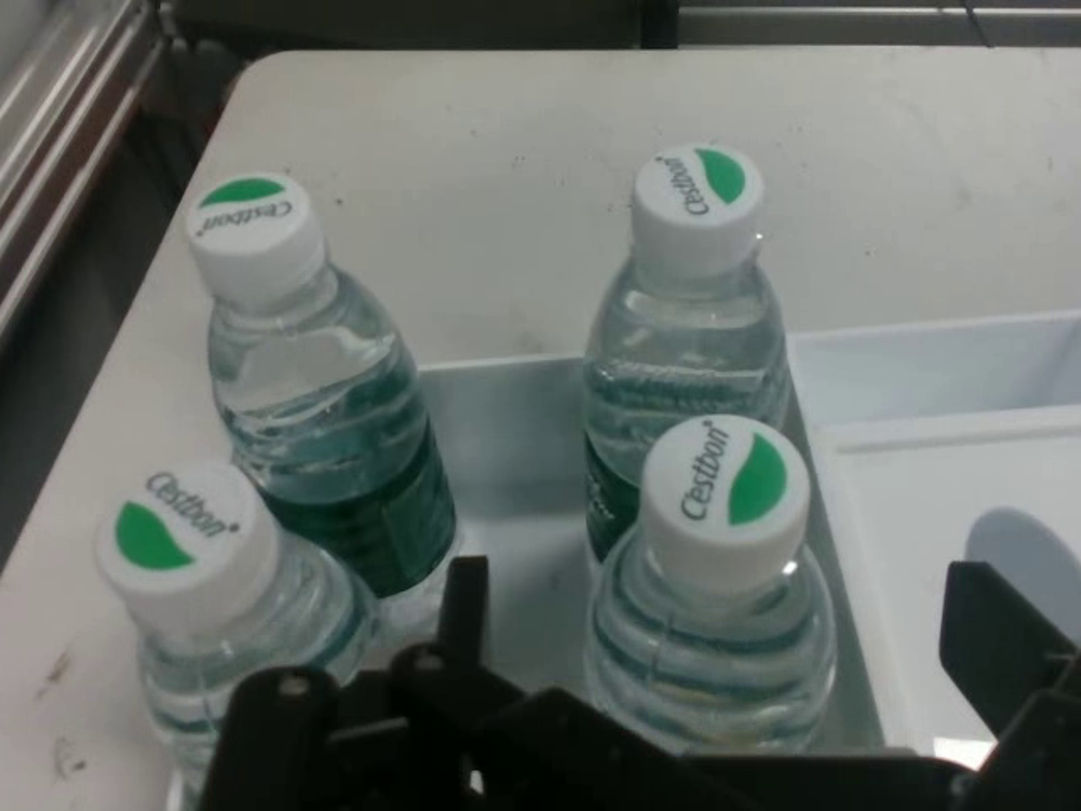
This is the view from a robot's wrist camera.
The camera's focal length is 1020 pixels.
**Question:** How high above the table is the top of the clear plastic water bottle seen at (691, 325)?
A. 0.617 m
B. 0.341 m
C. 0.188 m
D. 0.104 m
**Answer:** C

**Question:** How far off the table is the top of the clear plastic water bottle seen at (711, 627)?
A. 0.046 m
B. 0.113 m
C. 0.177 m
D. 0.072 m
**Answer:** C

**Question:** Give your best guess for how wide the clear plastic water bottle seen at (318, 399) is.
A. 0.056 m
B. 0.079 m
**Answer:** A

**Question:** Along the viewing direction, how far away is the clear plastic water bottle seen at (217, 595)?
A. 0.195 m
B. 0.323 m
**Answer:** A

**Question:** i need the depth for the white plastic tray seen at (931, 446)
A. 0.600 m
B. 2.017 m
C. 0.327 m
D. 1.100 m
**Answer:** C

